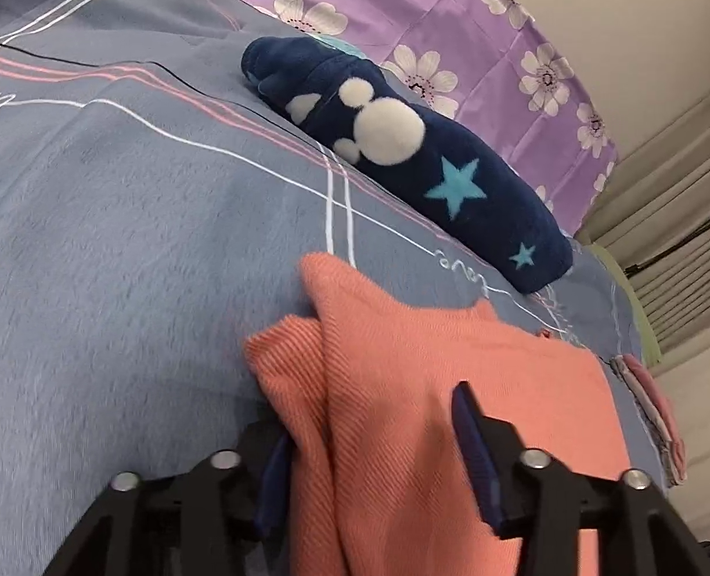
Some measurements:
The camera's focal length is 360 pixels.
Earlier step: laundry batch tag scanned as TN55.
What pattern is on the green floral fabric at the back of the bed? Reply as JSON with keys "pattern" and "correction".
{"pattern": "white flowers", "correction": "the floral fabric is purple, not green"}
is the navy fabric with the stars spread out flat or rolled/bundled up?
rolled or bundled up
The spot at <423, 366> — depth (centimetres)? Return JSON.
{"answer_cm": 13.3}
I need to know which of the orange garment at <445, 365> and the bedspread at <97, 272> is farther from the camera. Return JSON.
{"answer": "orange garment"}
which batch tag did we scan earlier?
TN55
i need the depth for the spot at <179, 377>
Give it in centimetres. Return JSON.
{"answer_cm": 9.0}
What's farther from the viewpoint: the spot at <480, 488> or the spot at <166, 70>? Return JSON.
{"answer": "spot at <166, 70>"}
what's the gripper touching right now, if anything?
It appears to be touching the coral-orange cloth, with its jaws at the fabric.
